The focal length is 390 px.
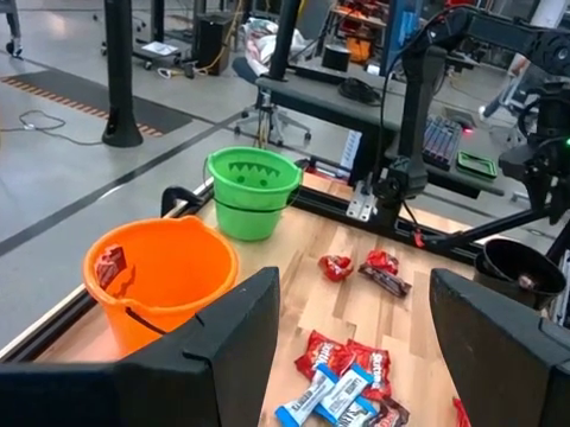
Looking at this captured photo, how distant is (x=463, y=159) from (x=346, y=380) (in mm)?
862

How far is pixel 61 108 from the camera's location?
307.8 cm

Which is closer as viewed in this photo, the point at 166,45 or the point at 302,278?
the point at 302,278

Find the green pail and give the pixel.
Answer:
[249,187]

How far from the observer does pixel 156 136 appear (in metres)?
3.003

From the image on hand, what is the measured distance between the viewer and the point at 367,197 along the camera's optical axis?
0.924m

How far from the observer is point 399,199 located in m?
0.785

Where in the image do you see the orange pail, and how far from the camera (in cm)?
(164, 279), 55.5 cm

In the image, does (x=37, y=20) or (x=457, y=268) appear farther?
(x=37, y=20)

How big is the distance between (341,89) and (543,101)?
0.736 metres

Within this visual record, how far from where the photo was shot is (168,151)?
9.381 ft

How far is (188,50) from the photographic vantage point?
4640 millimetres

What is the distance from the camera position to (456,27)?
0.610 metres

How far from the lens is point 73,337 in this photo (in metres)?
0.513

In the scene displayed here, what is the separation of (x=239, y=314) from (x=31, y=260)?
79.42 inches

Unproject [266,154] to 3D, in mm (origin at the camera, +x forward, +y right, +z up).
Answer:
(774, -35, 117)

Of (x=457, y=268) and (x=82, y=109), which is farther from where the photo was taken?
(x=82, y=109)

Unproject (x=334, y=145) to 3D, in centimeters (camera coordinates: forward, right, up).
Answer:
(335.4, 43.7, 59.7)

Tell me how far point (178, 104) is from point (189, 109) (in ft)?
0.406
